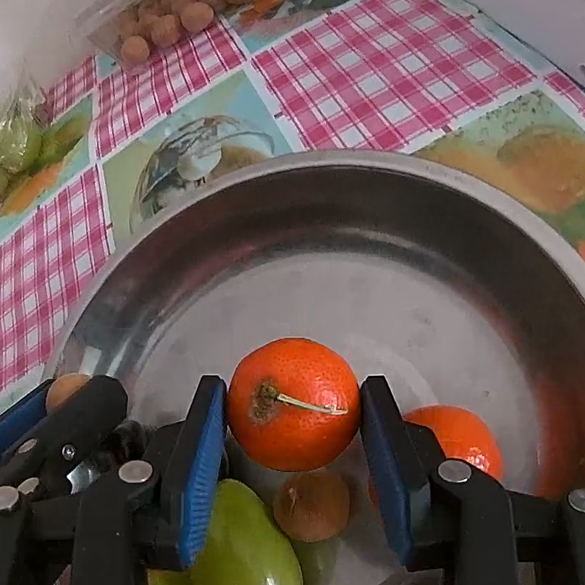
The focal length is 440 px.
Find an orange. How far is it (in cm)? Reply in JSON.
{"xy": [280, 386], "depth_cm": 10.7}
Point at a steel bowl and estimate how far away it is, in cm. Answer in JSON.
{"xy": [400, 262], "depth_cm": 16.6}
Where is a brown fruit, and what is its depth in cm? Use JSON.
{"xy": [312, 504], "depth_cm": 12.6}
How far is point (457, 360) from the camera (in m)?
0.147
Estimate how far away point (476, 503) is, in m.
0.066
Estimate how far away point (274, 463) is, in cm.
10.8
